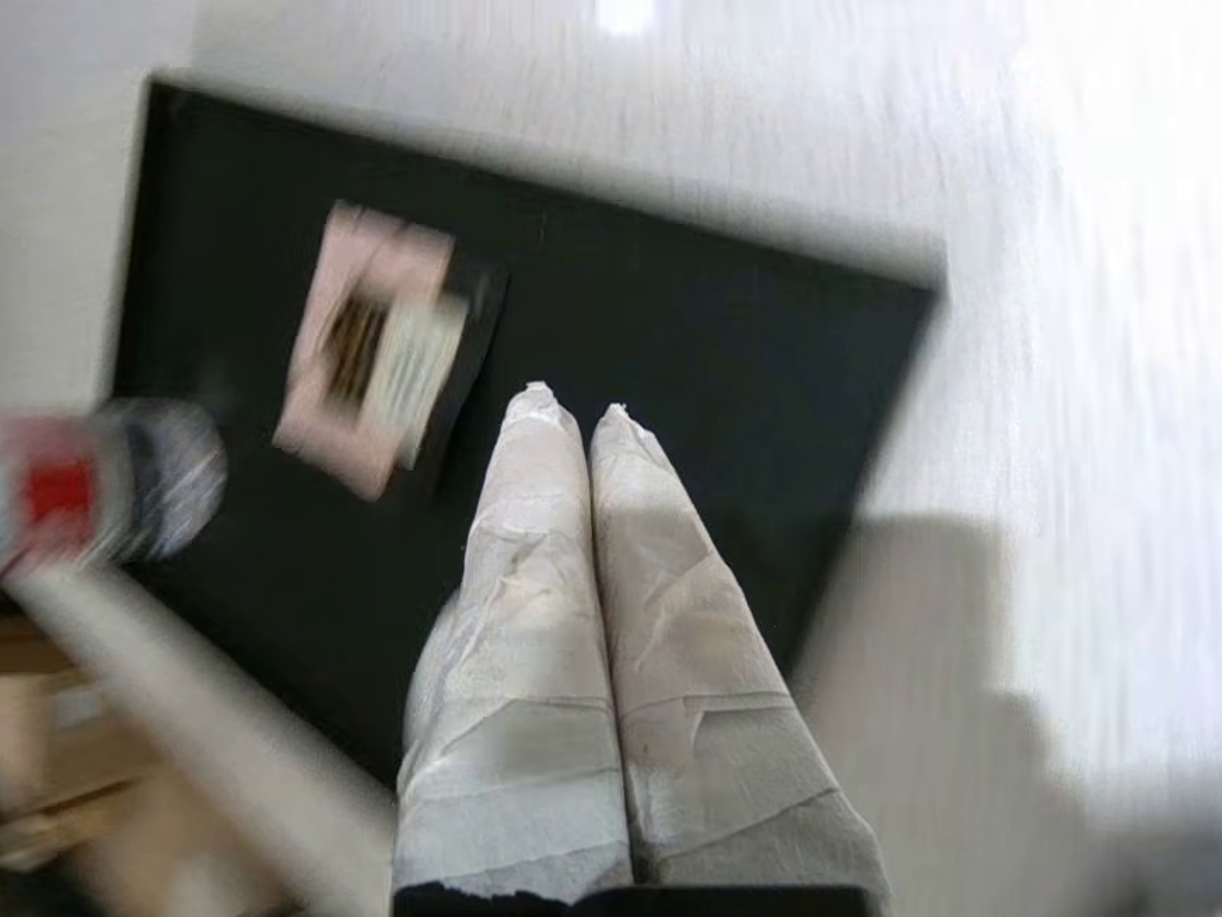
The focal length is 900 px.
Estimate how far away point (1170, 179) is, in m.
0.198
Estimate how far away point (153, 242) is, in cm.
45.8
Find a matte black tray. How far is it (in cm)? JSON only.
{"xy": [701, 326], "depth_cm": 27.1}
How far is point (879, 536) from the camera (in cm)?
24.1
